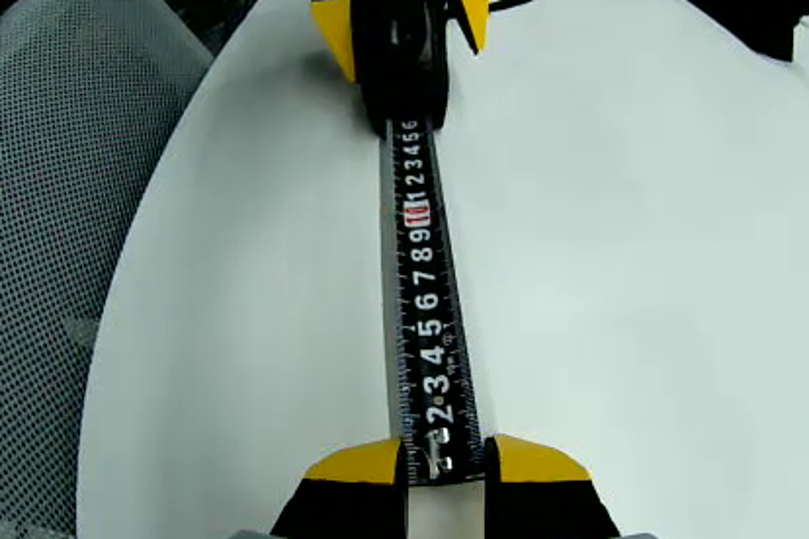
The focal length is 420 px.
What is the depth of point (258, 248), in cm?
17.4
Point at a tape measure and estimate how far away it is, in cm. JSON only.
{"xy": [436, 413], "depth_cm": 11.9}
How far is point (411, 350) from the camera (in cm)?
13.4
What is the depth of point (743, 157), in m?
0.205
